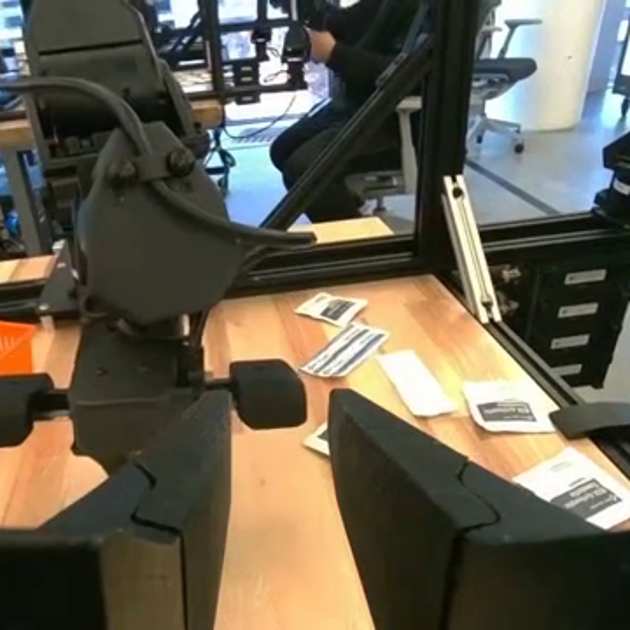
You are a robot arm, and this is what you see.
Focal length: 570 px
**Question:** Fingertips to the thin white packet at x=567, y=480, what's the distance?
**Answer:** Something like 337 millimetres.

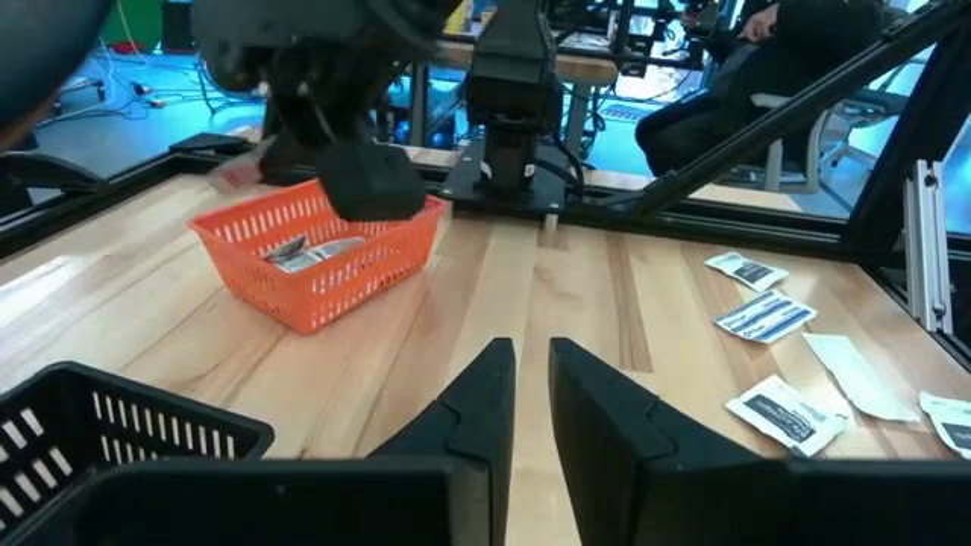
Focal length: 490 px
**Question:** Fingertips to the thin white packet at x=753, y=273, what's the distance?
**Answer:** Something like 427 millimetres.

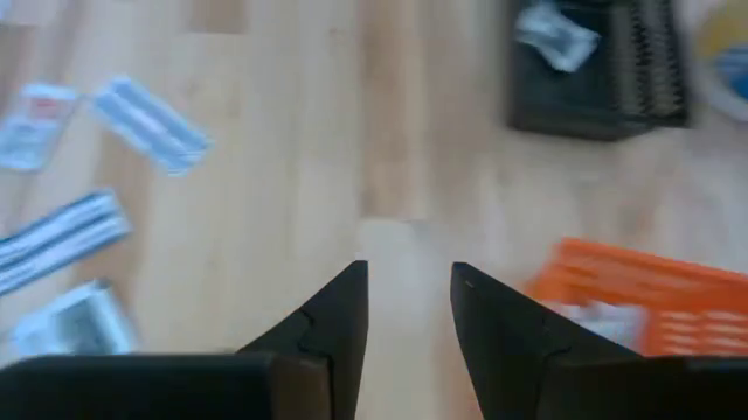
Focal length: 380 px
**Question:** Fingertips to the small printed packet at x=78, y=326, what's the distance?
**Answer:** Something like 216 millimetres.

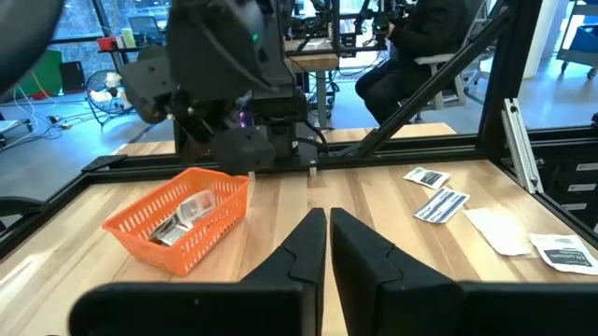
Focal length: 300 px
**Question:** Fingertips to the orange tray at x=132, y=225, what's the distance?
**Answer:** Something like 363 millimetres.

